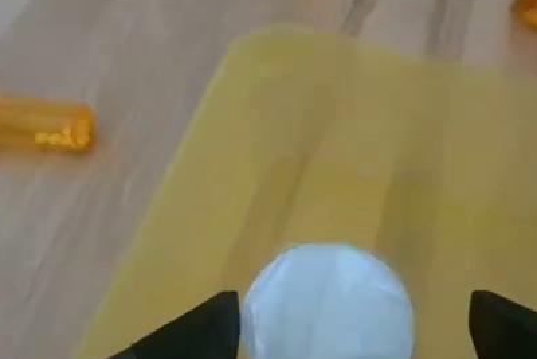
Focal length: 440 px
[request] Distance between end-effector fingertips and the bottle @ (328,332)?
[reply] 1.0 centimeters
